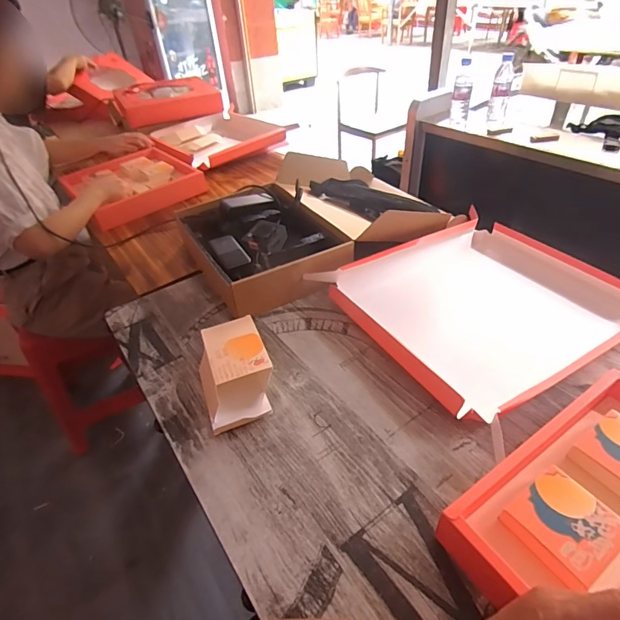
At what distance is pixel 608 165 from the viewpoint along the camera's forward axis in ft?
3.283

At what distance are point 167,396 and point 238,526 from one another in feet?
0.777

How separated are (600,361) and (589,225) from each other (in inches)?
39.99

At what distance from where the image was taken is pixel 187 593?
3.684ft

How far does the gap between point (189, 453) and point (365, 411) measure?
9.66 inches

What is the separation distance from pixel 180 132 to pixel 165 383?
48.50 inches

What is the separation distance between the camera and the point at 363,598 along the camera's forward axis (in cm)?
40.5

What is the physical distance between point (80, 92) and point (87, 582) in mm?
2017

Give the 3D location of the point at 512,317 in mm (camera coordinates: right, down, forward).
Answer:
(367, 13, 735)

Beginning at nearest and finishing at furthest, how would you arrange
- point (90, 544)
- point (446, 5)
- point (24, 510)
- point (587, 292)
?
point (587, 292) < point (90, 544) < point (24, 510) < point (446, 5)

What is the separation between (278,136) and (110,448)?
1233mm

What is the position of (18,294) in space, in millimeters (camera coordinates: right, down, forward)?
(-778, -40, 1085)

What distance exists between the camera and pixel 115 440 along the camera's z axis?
4.641ft

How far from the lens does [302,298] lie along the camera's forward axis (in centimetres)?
79.2

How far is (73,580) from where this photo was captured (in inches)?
43.93

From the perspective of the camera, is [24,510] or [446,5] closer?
[24,510]

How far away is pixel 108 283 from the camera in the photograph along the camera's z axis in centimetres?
122.6

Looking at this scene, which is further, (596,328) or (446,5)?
(446,5)

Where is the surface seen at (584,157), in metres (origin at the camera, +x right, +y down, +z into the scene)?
(0.718, -0.401, 1.064)

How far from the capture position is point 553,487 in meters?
0.425

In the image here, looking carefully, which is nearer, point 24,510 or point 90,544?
point 90,544

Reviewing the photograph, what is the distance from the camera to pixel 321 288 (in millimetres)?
795

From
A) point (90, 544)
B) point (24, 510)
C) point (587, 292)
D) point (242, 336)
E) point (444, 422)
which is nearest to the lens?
point (444, 422)
